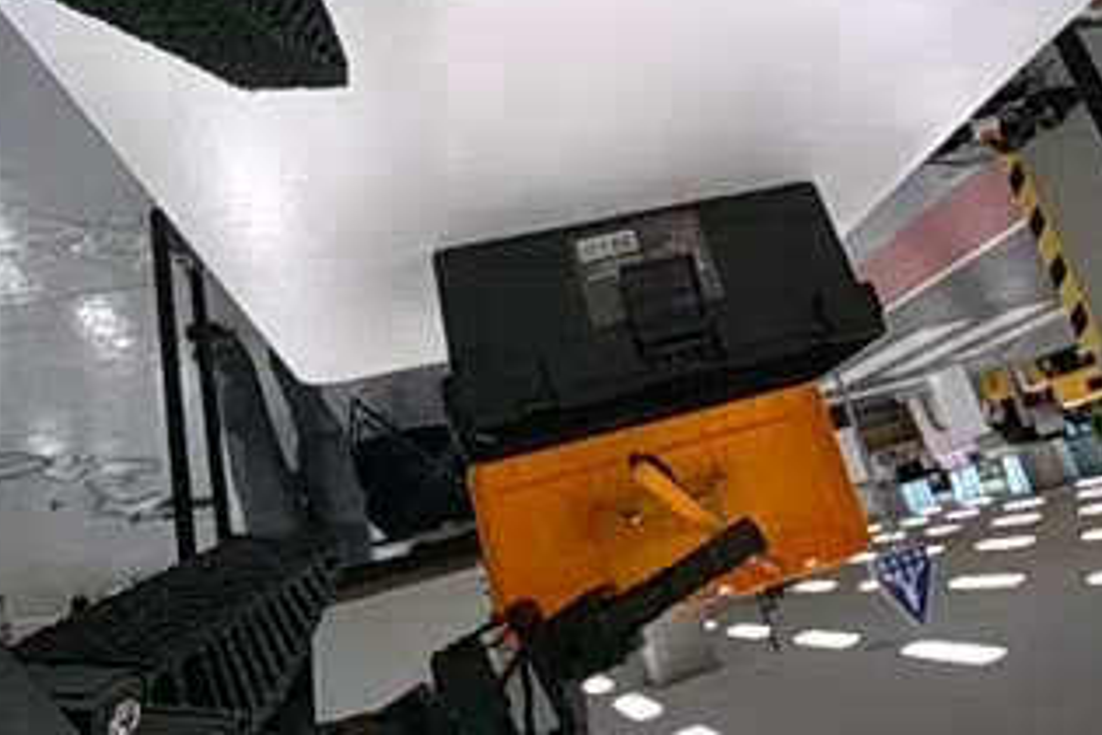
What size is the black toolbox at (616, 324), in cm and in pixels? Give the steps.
Real size ≈ 32.7 cm
Edge pixels: (454, 357), (855, 277)
Size in the image = √((855 - 454)² + (357 - 277)²) = 409 px
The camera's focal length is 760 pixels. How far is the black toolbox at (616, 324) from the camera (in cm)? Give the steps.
Depth = focal length × real size / size in the image = 760 × 32.7 / 409 = 60.8 cm
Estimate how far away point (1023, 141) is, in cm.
259.9
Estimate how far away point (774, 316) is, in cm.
60.1
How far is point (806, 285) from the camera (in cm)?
61.6
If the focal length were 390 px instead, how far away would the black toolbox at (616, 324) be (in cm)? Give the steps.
Depth = focal length × real size / size in the image = 390 × 32.7 / 409 = 31.2 cm
